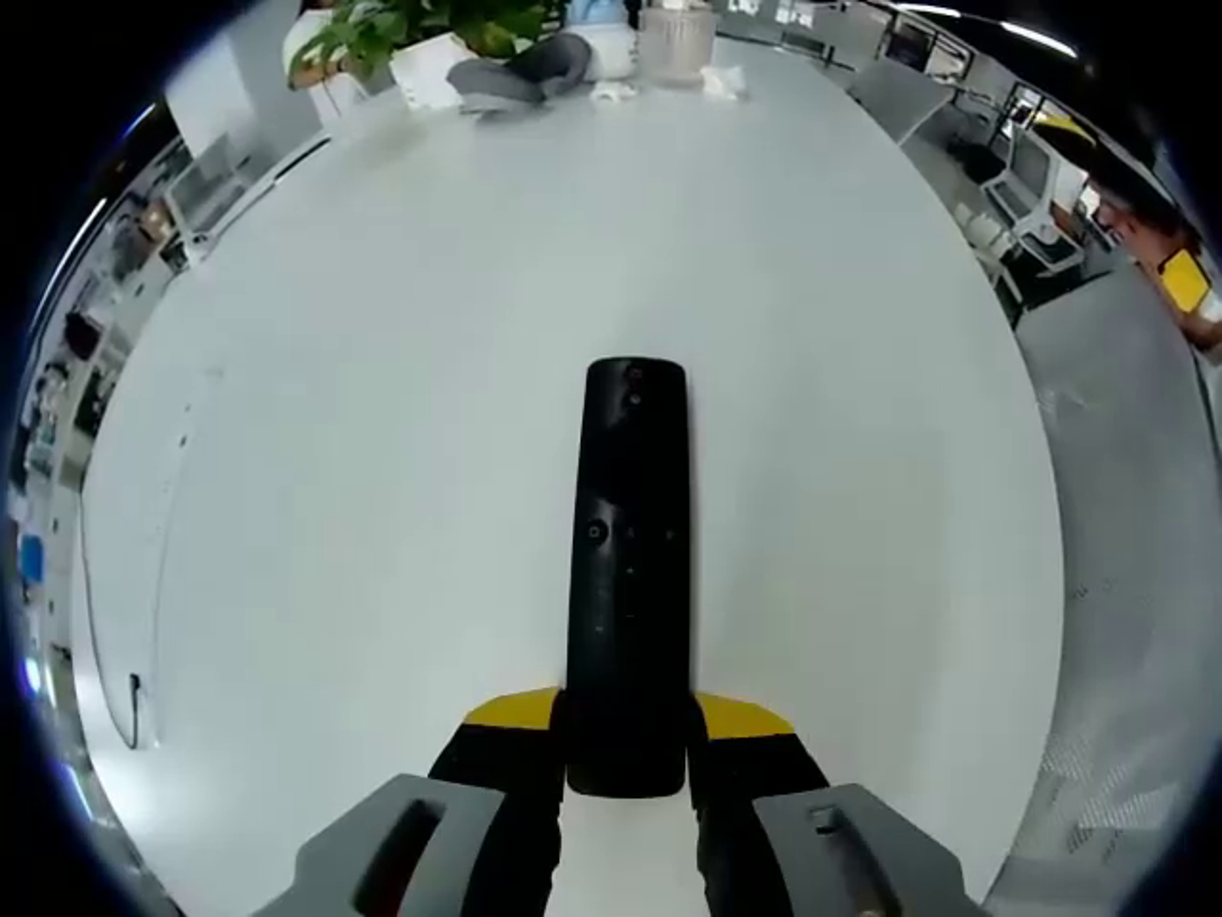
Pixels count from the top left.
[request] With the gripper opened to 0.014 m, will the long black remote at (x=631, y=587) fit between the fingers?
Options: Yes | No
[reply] No
